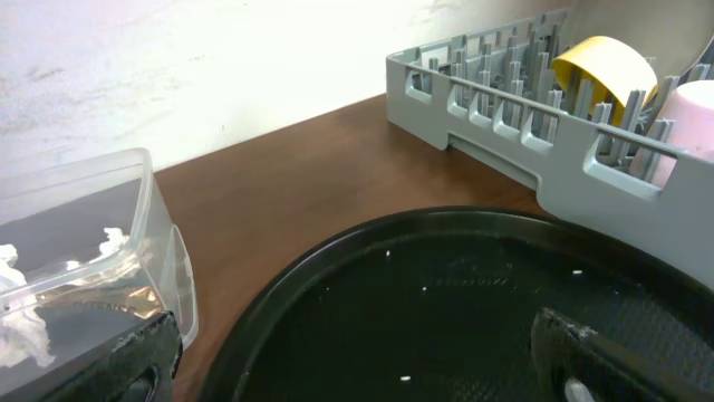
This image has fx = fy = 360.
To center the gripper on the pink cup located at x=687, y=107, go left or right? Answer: Right
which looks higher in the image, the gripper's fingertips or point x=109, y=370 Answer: The gripper's fingertips
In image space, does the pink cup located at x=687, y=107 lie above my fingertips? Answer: Yes
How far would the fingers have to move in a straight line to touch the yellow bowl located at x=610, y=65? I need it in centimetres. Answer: 44.5 cm
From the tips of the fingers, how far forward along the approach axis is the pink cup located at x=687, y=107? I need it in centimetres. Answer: 23.8 cm
